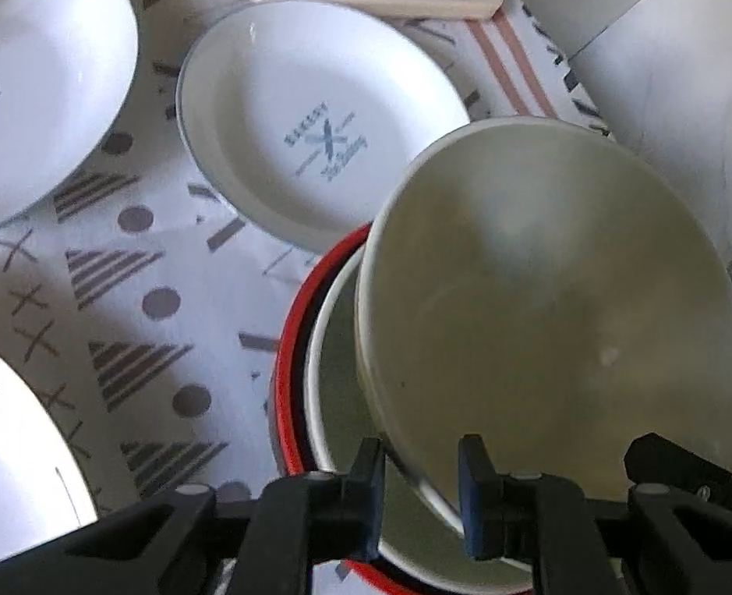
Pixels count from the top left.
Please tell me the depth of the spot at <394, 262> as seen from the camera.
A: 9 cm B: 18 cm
B
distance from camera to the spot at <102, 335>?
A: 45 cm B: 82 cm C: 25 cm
C
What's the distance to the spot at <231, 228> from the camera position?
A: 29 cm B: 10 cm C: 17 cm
A
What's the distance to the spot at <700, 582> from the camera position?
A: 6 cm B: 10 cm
A
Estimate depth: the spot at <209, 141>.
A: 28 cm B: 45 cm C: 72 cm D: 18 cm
A
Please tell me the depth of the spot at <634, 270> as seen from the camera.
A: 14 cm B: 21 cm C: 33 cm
B
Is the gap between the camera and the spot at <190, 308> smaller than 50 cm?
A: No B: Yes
B
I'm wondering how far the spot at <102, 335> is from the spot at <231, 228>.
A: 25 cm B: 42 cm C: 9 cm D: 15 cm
C
